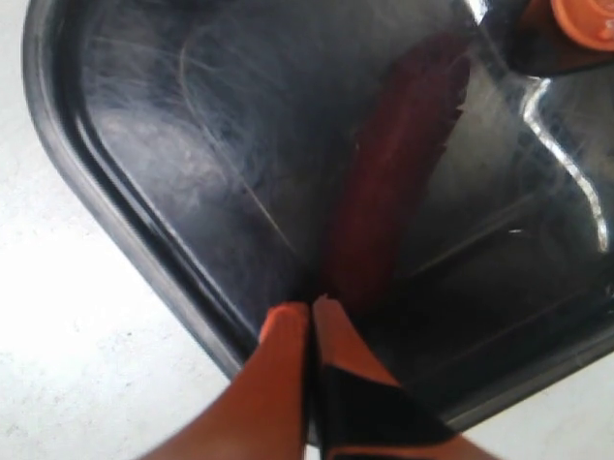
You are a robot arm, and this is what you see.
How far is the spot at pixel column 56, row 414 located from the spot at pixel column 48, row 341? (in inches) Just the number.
1.3

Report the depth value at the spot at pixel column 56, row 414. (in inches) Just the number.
7.8

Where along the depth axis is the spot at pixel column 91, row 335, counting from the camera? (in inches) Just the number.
7.3

